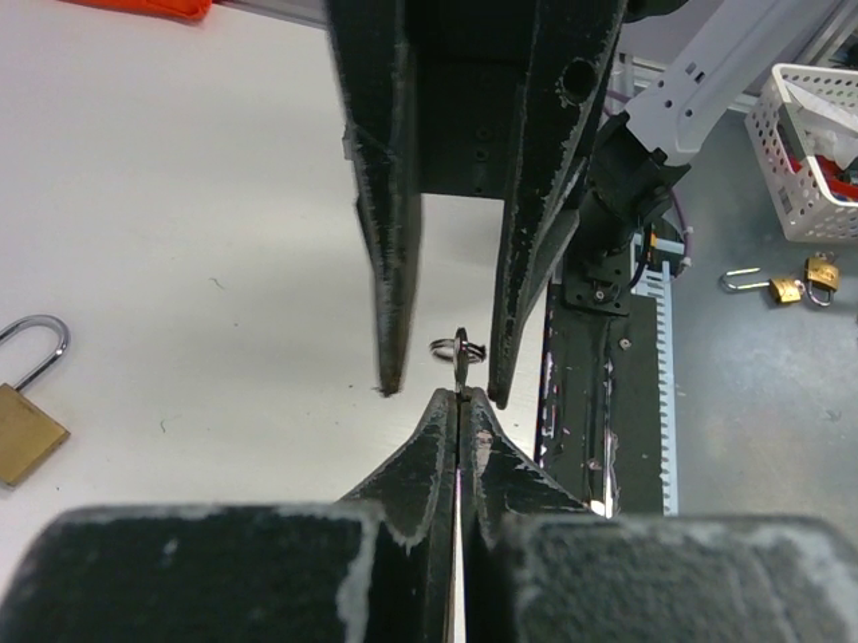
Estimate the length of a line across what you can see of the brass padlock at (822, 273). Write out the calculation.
Physical span ~ 6.2 cm
Edges: (822, 253), (822, 306)
Span in pixels = 306 - 253 = 53 px
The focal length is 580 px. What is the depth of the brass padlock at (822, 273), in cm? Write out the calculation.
Distance = focal length * physical span / span in pixels = 580 * 6.2 / 53 = 67.8 cm
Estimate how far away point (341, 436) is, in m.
0.485
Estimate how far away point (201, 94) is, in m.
0.620
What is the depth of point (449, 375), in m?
0.528
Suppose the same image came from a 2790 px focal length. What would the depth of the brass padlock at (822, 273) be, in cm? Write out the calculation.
Distance = focal length * physical span / span in pixels = 2790 * 6.2 / 53 = 326.4 cm
